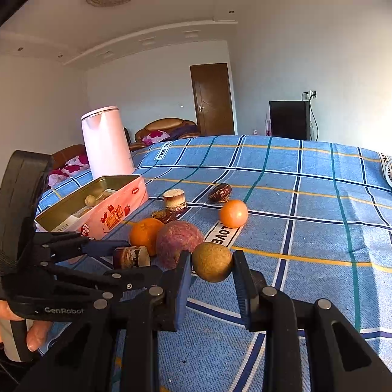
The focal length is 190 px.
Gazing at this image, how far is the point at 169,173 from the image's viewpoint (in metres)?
0.462

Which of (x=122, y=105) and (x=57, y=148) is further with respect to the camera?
(x=122, y=105)

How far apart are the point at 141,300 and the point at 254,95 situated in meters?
3.378

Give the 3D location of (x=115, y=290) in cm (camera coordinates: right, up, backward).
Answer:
(-5.8, -6.5, -11.0)

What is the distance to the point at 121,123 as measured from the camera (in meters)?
0.485

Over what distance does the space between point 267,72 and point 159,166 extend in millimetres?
2501

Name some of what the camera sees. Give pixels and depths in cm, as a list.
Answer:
- brown longan [213,262]: 10.5 cm
- cloth [313,235]: 18.1 cm

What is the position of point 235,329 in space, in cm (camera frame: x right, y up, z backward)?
(2.9, -10.1, -11.1)

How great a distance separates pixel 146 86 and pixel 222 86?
1.789 metres

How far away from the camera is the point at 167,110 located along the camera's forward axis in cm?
399.8

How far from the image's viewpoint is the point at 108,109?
0.431m

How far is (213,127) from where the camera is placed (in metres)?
4.297

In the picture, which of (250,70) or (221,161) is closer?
(221,161)

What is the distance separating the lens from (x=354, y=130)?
905mm

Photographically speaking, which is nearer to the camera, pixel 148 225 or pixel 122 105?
pixel 148 225

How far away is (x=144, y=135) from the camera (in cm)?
368.8

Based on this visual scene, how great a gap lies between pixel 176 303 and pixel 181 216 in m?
0.204

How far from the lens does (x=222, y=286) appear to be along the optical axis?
15.2 centimetres
